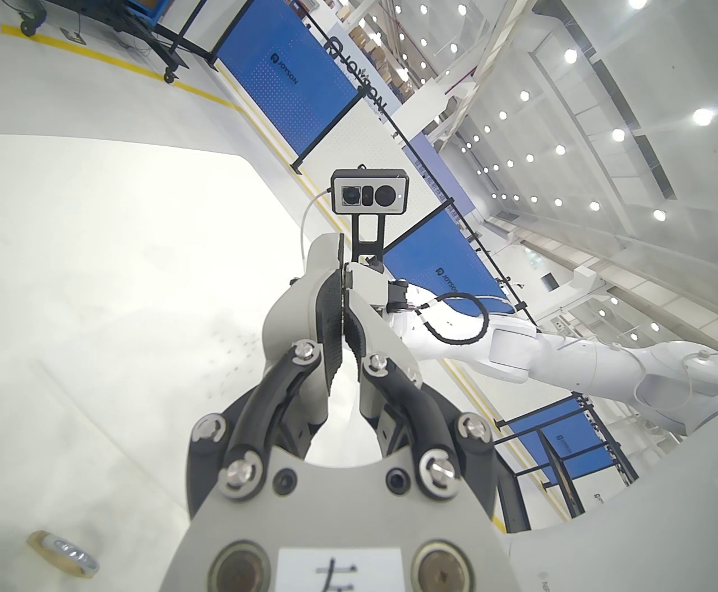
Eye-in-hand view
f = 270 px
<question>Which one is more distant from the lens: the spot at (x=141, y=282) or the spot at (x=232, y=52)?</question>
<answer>The spot at (x=232, y=52), I'd say.</answer>
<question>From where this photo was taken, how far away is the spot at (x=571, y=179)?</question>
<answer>Looks like 4.96 metres.</answer>
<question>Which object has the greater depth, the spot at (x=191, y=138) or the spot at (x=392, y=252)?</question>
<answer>The spot at (x=392, y=252) is the more distant one.</answer>
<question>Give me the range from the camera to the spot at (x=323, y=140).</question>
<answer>The camera is 3.00 metres from the spot at (x=323, y=140).</answer>
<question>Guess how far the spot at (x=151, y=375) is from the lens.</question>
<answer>The camera is 0.27 metres from the spot at (x=151, y=375).</answer>
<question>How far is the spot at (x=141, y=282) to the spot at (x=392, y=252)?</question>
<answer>approx 3.08 metres</answer>
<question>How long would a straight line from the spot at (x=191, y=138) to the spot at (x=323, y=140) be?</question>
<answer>It comes to 1.55 metres.</answer>
